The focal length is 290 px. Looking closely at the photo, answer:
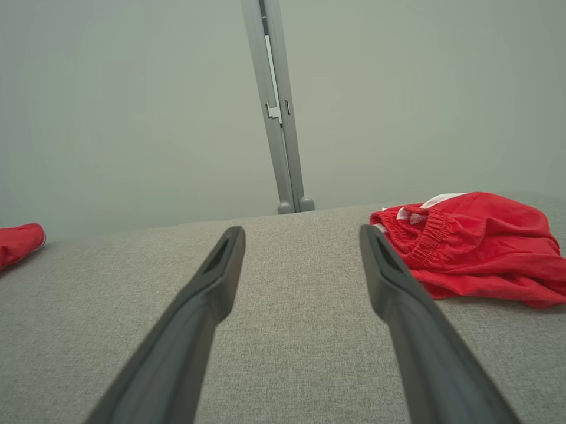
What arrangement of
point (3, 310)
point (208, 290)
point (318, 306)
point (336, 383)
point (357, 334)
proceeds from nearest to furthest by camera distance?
point (208, 290) → point (336, 383) → point (357, 334) → point (318, 306) → point (3, 310)

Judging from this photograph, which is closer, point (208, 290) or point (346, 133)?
point (208, 290)

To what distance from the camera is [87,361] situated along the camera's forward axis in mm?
248

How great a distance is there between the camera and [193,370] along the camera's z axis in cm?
6.5

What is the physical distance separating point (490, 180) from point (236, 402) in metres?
0.789

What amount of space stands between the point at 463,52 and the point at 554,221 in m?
0.417

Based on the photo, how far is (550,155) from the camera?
67.3 centimetres

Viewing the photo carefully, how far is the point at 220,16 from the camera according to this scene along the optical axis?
57.8cm

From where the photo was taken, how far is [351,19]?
571mm

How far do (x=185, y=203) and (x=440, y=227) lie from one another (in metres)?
0.655

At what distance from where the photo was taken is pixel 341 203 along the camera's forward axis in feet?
2.521

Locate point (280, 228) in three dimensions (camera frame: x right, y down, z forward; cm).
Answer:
(-0.2, 2.3, 40.9)

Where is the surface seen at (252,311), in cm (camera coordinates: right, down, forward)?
(-2.8, 9.2, 26.9)

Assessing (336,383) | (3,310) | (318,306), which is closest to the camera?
(336,383)

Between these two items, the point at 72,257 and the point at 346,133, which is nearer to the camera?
the point at 72,257

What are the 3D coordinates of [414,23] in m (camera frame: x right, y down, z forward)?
(0.261, -0.376, 0.558)

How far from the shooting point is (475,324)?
0.742ft

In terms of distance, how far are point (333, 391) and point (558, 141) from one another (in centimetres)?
82.8

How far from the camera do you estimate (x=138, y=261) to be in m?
0.380

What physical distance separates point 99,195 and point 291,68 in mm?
586

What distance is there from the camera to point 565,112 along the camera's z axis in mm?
618

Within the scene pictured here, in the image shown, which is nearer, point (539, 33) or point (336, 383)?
point (336, 383)

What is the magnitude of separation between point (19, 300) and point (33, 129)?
1.780 ft
